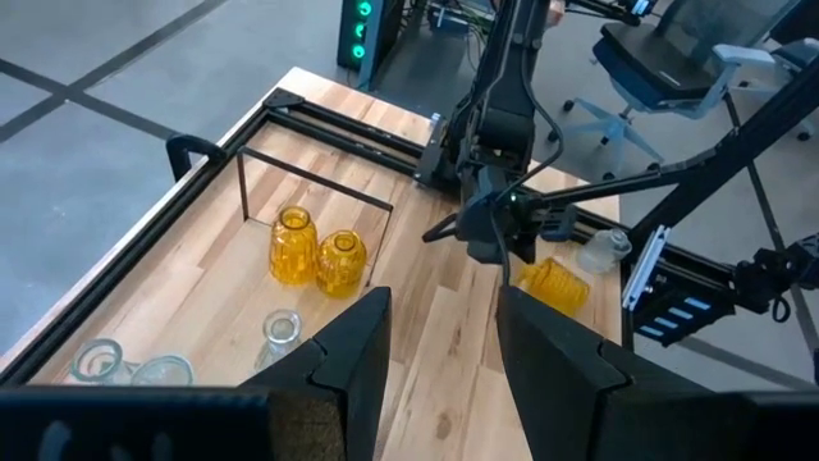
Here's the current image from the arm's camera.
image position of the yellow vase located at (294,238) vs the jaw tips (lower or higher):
higher
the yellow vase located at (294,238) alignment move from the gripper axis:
6 inches to the left, 5 inches down
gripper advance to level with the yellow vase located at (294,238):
14 inches
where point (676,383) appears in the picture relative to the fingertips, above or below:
below
